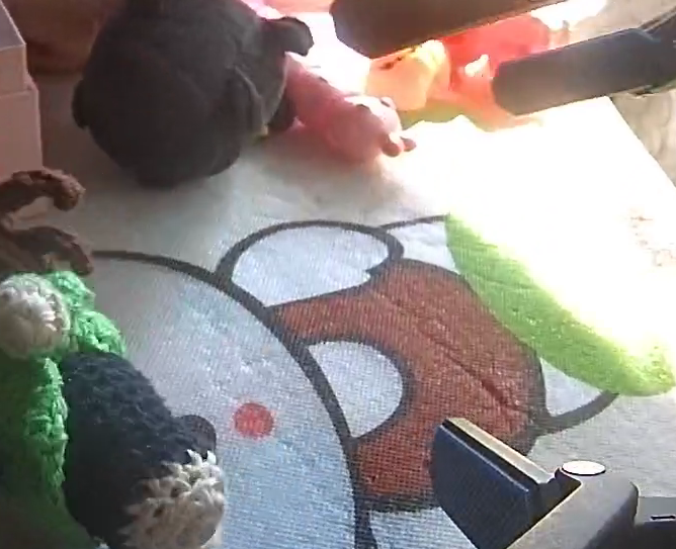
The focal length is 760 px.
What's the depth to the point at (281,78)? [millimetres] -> Estimated at 285 millimetres.
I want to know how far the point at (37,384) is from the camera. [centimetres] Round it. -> It's roughly 13 centimetres from the lens.
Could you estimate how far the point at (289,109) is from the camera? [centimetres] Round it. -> It's about 33 centimetres away.
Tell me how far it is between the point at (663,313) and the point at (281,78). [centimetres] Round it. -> roughly 18 centimetres
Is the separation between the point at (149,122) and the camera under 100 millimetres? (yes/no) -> No.
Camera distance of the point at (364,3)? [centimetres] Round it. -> Approximately 15 centimetres.
